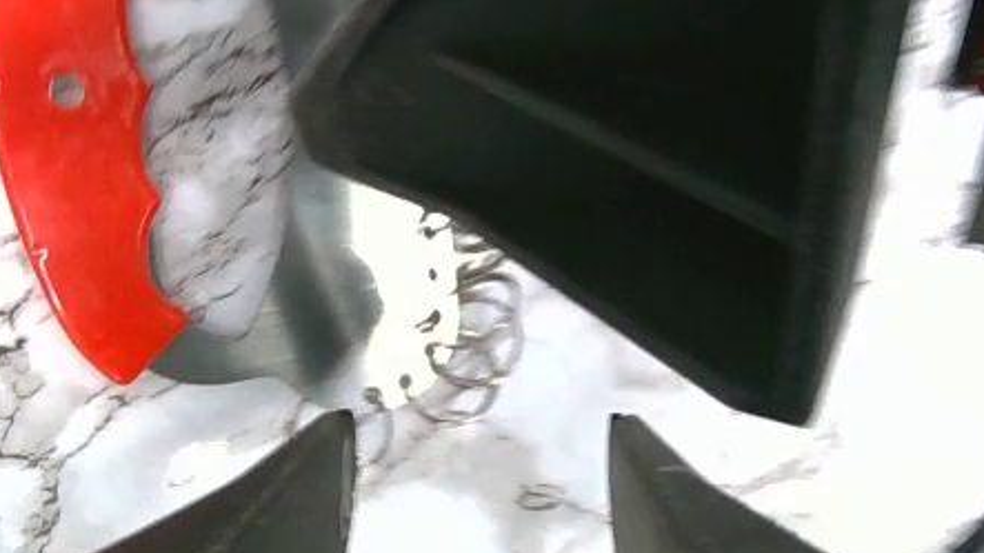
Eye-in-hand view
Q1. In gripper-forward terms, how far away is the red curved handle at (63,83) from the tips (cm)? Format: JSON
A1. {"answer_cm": 6.3}

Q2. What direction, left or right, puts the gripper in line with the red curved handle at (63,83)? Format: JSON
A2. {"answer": "left"}

